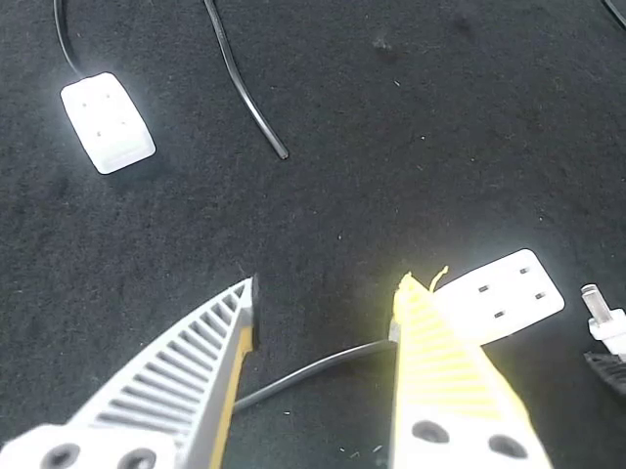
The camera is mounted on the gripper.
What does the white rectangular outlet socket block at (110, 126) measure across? 29 mm.
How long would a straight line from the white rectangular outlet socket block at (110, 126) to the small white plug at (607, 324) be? 237 mm.
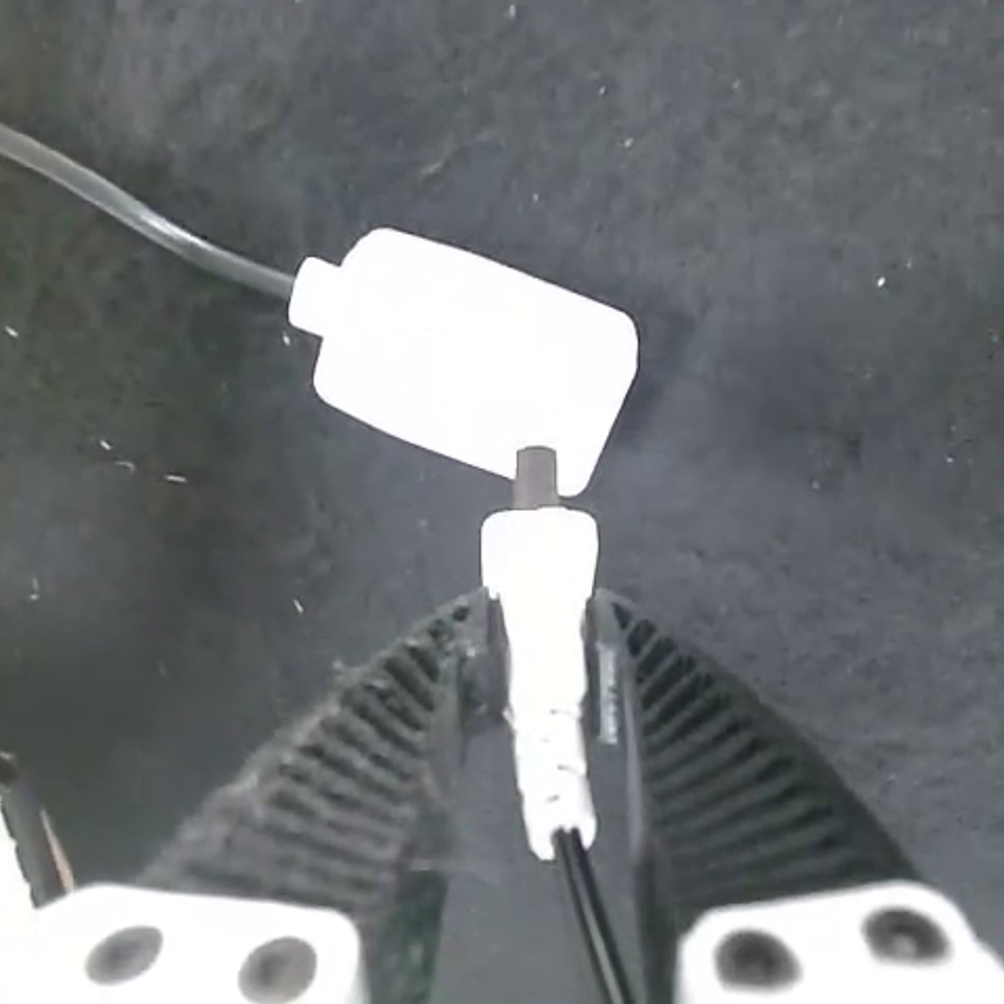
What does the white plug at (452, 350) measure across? 32 mm.
